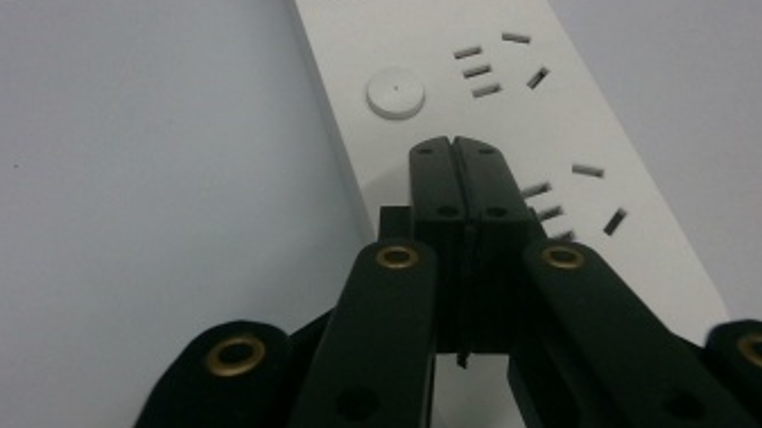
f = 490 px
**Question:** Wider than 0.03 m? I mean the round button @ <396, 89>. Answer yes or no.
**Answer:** no

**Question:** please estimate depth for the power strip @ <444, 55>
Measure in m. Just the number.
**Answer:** 0.133

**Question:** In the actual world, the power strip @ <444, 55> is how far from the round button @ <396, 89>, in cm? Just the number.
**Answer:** 1.8

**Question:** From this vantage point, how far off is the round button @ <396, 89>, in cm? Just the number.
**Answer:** 12.6

